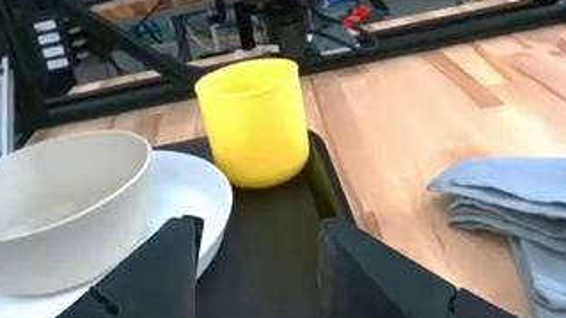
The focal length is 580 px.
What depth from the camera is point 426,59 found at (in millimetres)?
730

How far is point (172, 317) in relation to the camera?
0.234 ft

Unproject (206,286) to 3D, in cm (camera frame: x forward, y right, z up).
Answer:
(38.6, -5.2, -8.5)

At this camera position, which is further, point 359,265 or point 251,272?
point 251,272

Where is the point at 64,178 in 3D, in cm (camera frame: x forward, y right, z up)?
(48.2, -18.7, -1.7)

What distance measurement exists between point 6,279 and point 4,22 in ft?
1.525

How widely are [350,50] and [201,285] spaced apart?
45.0 cm

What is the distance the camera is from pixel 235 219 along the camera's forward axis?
45.9 cm

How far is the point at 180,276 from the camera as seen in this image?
80mm

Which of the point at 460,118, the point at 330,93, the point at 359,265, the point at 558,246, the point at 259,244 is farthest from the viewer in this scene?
the point at 330,93

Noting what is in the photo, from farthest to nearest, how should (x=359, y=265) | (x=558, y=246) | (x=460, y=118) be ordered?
(x=460, y=118), (x=558, y=246), (x=359, y=265)

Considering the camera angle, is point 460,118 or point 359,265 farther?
point 460,118

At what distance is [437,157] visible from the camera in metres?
0.498

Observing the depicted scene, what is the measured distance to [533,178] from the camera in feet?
1.257

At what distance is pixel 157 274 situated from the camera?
0.258 ft

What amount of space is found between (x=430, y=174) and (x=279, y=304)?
183mm

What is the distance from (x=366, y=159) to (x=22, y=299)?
302 millimetres

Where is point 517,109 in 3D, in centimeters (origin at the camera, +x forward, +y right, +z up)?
(55.8, 21.2, 4.5)

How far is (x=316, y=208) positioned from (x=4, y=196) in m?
0.253

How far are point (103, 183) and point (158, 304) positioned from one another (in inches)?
16.83

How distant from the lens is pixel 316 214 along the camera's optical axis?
44.4 centimetres

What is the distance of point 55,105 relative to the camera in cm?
78.5

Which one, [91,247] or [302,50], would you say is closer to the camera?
[91,247]
